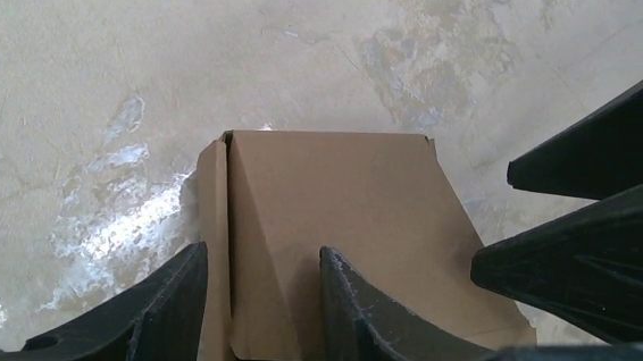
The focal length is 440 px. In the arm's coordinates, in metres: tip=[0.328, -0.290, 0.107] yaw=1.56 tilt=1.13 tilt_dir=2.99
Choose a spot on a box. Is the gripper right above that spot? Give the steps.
Box: pixel (283, 195)
Spot straight below the gripper: (249, 260)
Offset right in the picture ≈ 0.013 m
Offset up in the picture ≈ 0.026 m
Picture right, in the arm's axes = (cos(yaw), sin(yaw)) = (cos(1.56), sin(1.56)) = (0.011, 1.000)
Picture up, in the arm's axes = (-sin(yaw), cos(yaw)) = (-1.000, 0.011)
Move = offset right × picture right + offset up × picture up = 0.013 × (0.011, 1.000) + 0.026 × (-1.000, 0.011) = (-0.026, 0.013) m
New position = tip + move = (0.328, -0.290) + (-0.026, 0.013) = (0.302, -0.277) m
Length of the move = √((-0.026)² + 0.013²) = 0.029 m
Lined up (within 0.02 m)? 0.029 ≥ 0.02, so no
